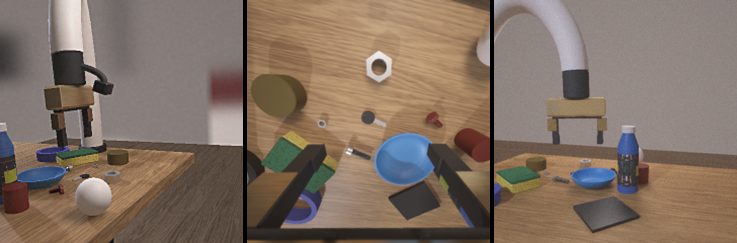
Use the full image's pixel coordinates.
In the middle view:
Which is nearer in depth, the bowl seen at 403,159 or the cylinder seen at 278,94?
The cylinder.

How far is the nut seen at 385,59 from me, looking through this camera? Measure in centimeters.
About 14.7 centimeters.

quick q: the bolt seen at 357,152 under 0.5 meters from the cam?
Yes.

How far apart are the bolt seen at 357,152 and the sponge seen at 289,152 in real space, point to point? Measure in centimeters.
About 10.4 centimeters.

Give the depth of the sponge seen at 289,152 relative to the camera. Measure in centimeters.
About 18.9 centimeters.

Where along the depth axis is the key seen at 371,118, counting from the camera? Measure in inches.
About 7.4 inches.

